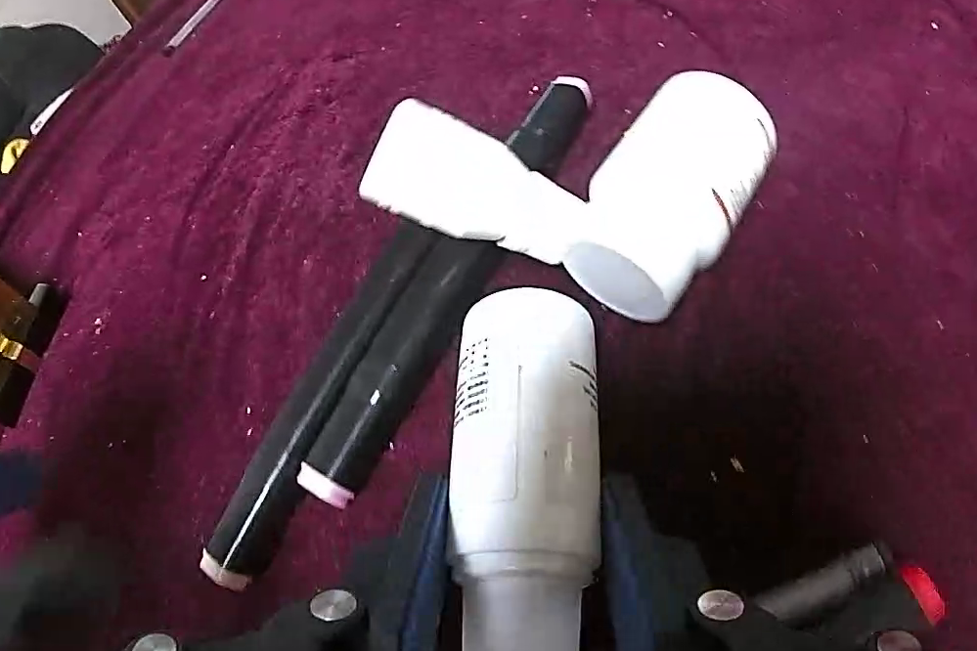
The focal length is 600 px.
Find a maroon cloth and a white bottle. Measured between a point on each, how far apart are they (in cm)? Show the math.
Maroon cloth: pixel (975, 337), depth ≈ 11.7 cm
White bottle: pixel (524, 439), depth ≈ 10.9 cm
Offset across the image ≈ 11.3 cm
Depth offset = 11.7 - 10.9 = 0.8 cm
Straight-line distance = √(offset across the image² + depth offset²) = √(11.3² + 0.8²) = 11.3 cm
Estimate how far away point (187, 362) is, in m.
0.189
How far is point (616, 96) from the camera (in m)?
0.192
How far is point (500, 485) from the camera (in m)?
0.105
